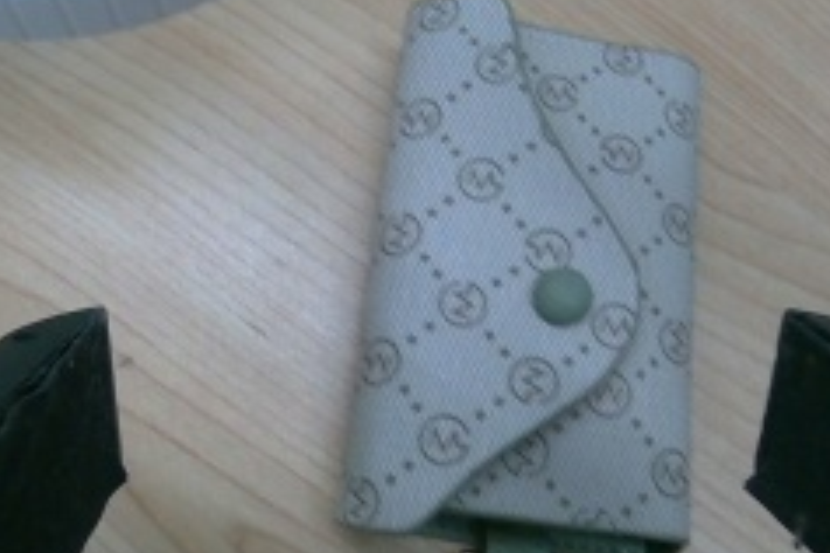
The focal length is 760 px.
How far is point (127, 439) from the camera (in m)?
0.147
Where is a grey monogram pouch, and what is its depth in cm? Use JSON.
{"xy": [523, 390], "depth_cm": 12.9}
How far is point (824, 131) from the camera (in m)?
0.177
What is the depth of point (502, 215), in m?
0.139
